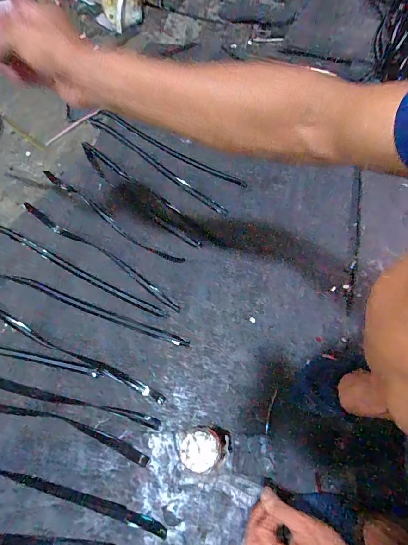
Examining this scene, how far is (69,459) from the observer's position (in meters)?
0.52

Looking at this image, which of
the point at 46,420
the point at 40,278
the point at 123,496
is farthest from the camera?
the point at 40,278

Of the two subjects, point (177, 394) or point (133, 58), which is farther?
point (177, 394)

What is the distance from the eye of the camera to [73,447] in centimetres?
52.5

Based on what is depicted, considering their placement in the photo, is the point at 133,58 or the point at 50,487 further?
the point at 50,487

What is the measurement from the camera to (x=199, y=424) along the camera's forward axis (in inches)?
21.52

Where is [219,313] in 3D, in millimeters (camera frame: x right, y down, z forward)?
(31, 83, 627)

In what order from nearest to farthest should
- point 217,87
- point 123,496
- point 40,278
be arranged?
point 217,87 < point 123,496 < point 40,278

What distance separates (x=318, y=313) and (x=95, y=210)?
21.47 inches

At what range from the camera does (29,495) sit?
1.628 ft

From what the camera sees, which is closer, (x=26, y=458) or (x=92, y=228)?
(x=26, y=458)

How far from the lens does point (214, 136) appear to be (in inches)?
12.61

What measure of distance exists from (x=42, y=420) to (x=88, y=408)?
7.9 cm

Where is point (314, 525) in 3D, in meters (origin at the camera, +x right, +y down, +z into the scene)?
(0.132, 0.303, 0.369)

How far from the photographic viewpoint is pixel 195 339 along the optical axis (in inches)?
23.78

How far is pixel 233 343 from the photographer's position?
602mm

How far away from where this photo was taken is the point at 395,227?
25.38 inches

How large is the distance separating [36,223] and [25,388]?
1.207ft

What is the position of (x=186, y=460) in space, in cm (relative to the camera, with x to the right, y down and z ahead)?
(-2.1, 23.1, 37.8)

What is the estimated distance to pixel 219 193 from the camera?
715 millimetres

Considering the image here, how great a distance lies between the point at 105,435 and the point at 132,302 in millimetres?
243

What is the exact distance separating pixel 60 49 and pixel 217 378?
52.5 cm

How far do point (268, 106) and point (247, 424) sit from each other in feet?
1.63
